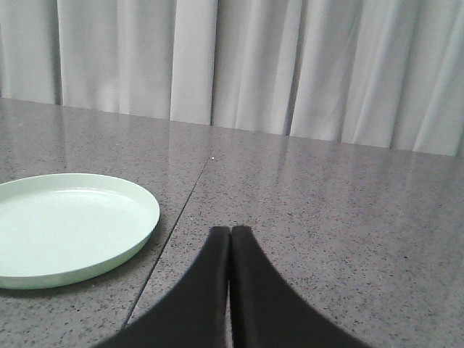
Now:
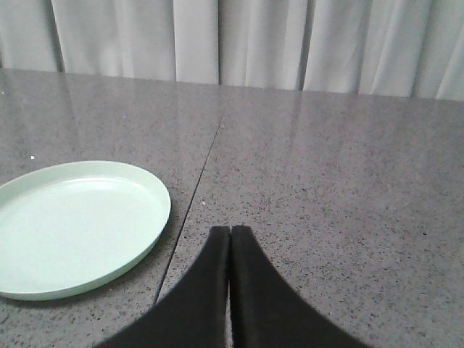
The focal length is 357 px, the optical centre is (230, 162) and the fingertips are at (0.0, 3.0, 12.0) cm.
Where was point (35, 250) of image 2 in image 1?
[18, 246]
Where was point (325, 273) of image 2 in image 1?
[310, 284]
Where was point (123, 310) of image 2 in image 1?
[104, 304]
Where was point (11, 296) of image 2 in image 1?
out of view
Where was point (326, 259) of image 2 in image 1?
[311, 272]
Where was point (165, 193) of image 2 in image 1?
[155, 204]
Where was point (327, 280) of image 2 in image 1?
[311, 289]
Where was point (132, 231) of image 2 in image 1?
[118, 236]
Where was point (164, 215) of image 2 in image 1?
[152, 223]
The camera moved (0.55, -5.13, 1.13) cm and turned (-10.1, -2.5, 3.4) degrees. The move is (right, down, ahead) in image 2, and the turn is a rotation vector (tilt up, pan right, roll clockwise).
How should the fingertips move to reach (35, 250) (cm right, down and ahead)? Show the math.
In image 1: (18, 246)
Lens distortion: small
Without the rotation = (18, 246) rotated by (10.1, 2.5, -3.4) degrees = (47, 192)
Shift in y = 192 - 250 = -58 px
Pixels from centre = 192 - 162 = 30 px
Depth = (focal length * move down - pixels from centre * move ahead) / shift = (357 * (-5.13) - 30 * 1.13) / (-58) = (-1831.41 - 33.9) / (-58) = -1865.31 / (-58) = 32.2 cm
Right of the camera ≈ -17.3 cm
Down from the camera ≈ 7.9 cm
Offset = (right, down, depth) - fingertips = (-17.3, 7.9, 32.2) - (0.0, 3.0, 12.0) = (-17.3, 4.9, 20.2) cm
Is that point where the fingertips would close? no
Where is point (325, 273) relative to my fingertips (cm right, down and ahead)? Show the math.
In image 1: (310, 284)
Lens distortion: small
Without the rotation = (310, 284) rotated by (10.1, 2.5, -3.4) degrees = (328, 213)
Shift in y = 213 - 273 = -60 px
Pixels from centre = 213 - 162 = 51 px
Depth = (focal length * move down - pixels from centre * move ahead) / shift = (357 * (-5.13) - 51 * 1.13) / (-60) = (-1831.41 - 57.63) / (-60) = -1889.04 / (-60) = 31.5 cm
Right of the camera = (x - centre x) * depth / focal length = (325 - 230) * 31.5 / 357 = 8.4 cm
Down from the camera = (y - centre y) * depth / focal length = (273 - 162) * 31.5 / 357 = 9.8 cm
Offset = (right, down, depth) - fingertips = (8.4, 9.8, 31.5) - (0.0, 3.0, 12.0) = (8.4, 6.8, 19.5) cm
Is that point where the fingertips would close? no
